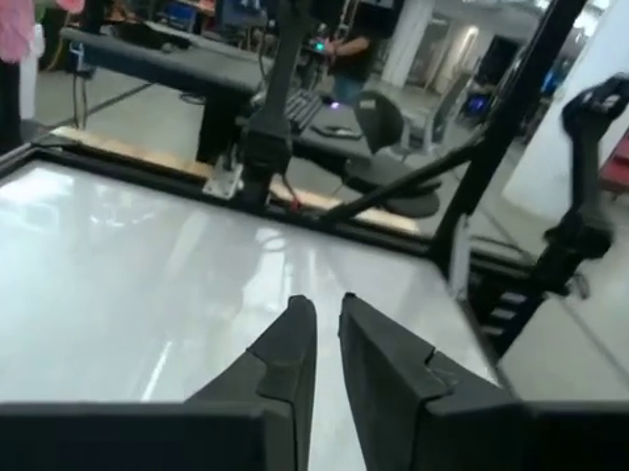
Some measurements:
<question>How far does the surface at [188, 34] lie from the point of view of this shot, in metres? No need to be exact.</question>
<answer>1.33m.</answer>
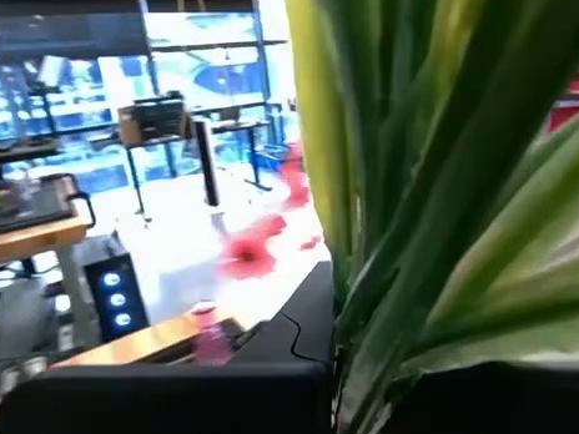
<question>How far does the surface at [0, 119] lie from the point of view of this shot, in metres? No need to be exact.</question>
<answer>4.11m.</answer>
